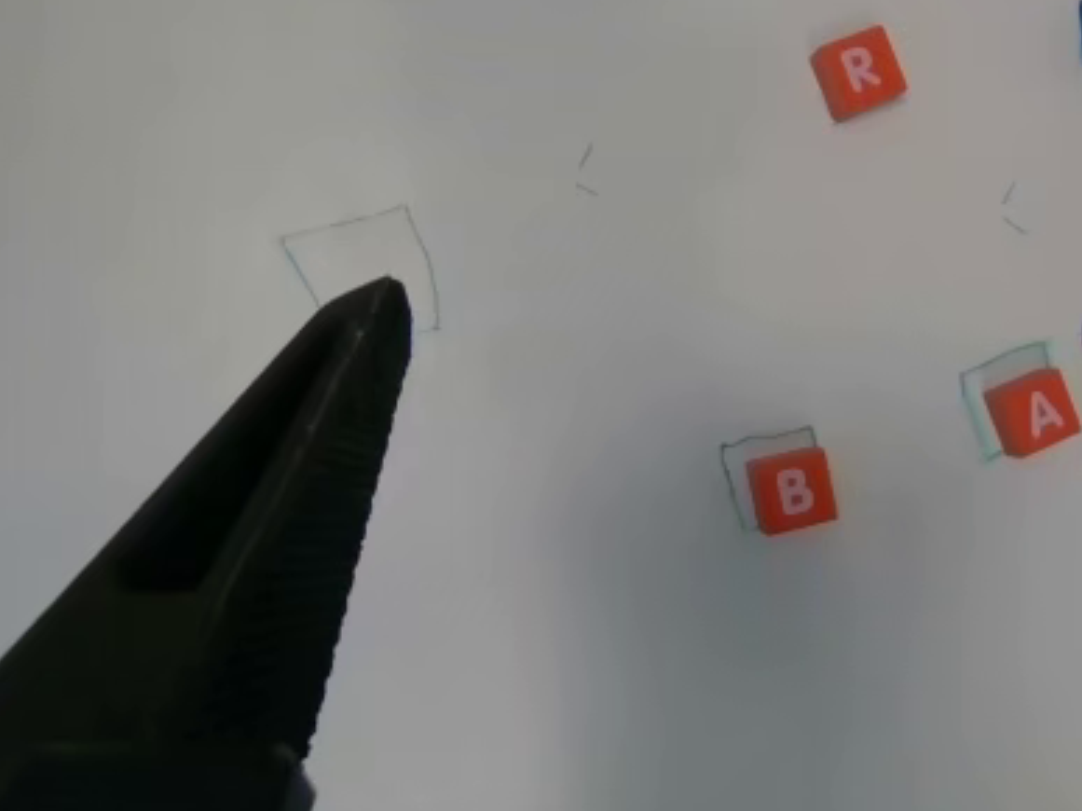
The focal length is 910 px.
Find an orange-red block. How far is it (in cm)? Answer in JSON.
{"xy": [789, 476], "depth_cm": 35.9}
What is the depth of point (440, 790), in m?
0.343
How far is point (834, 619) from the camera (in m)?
0.372
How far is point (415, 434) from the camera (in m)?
0.348
